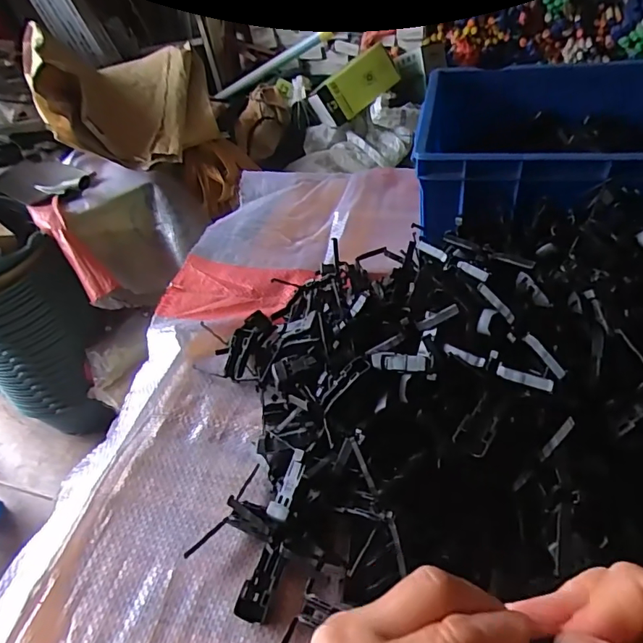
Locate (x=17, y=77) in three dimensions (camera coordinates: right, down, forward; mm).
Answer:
(-861, -689, 1397)

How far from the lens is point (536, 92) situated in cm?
62.6

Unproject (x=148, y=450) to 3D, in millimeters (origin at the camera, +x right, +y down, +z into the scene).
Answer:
(-142, 106, 405)

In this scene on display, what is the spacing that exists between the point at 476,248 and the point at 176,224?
1.021 metres

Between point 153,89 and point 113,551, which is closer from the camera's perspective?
point 113,551

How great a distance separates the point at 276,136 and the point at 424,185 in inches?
50.26

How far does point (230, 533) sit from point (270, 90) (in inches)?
63.03

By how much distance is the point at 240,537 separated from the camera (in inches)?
13.62

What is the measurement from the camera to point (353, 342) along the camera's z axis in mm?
385

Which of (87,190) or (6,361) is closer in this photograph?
(6,361)

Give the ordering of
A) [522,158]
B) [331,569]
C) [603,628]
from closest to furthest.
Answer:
[603,628] → [331,569] → [522,158]

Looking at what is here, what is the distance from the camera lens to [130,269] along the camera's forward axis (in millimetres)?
1311

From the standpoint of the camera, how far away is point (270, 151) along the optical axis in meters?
1.651

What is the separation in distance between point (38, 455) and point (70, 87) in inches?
38.23

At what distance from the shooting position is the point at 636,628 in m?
0.181

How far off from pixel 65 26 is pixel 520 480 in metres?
2.058

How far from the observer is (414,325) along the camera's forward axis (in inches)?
14.11

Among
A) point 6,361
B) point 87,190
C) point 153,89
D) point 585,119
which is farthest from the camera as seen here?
point 153,89

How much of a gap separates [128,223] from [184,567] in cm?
112.0

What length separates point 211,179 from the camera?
139.0cm

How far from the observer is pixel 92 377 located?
4.061ft

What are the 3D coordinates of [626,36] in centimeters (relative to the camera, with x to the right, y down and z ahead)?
(89.4, -83.5, 144.8)

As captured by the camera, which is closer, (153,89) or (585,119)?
(585,119)
